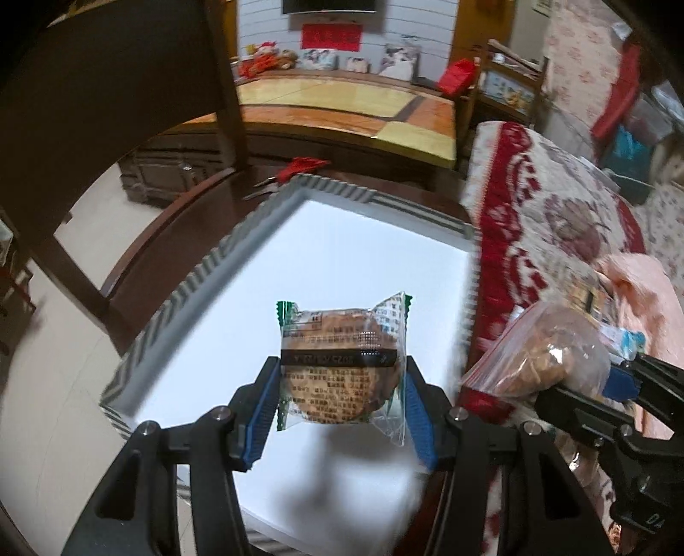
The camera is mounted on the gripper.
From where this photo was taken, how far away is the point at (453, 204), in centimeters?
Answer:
About 33.9 cm
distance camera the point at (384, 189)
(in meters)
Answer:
About 0.347 m
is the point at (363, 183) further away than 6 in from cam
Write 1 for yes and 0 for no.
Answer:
1
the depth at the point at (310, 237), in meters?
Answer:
About 0.279 m
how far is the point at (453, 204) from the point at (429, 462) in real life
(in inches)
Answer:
About 14.1 in
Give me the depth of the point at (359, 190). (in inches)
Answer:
About 11.2 in
